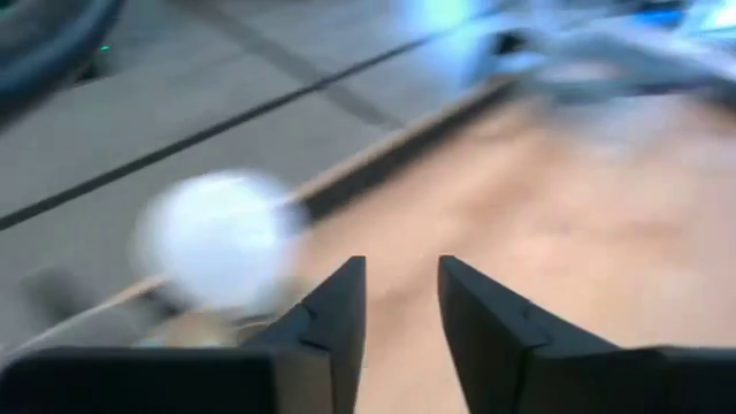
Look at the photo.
gap fingertips the bulb near 219,240 (cm):
7.6
